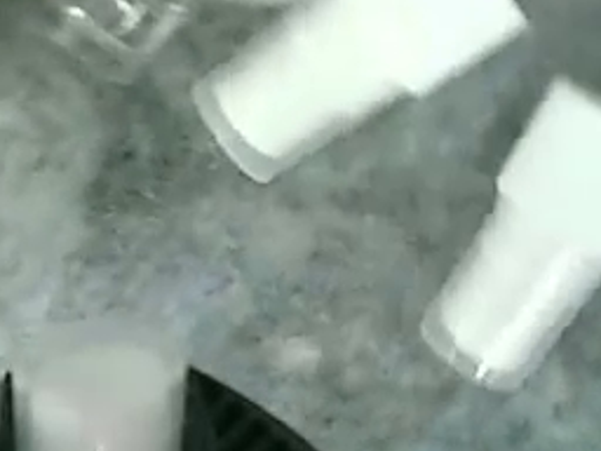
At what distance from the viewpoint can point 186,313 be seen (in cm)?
17.3

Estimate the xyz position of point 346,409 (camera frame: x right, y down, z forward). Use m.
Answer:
(0.008, 0.031, 0.179)

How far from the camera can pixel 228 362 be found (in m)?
0.176

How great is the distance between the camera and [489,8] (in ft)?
0.500

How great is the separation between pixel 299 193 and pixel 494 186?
0.029 m

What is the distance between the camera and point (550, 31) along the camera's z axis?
0.163 metres

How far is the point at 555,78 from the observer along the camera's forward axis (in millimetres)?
165

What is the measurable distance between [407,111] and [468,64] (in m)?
0.011

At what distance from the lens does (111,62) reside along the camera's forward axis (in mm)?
161

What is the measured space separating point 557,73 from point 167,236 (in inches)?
2.49

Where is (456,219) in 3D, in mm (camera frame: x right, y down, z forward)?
(24, -1, 169)

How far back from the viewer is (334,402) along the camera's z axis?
178 millimetres

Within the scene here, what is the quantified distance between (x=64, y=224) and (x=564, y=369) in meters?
0.085

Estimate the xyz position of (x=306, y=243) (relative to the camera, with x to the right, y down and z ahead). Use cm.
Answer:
(0.1, 0.3, 17.1)

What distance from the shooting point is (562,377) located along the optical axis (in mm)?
179

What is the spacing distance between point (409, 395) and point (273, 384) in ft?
0.074

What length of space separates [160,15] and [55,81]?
19mm

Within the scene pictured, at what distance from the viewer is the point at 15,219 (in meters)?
0.166
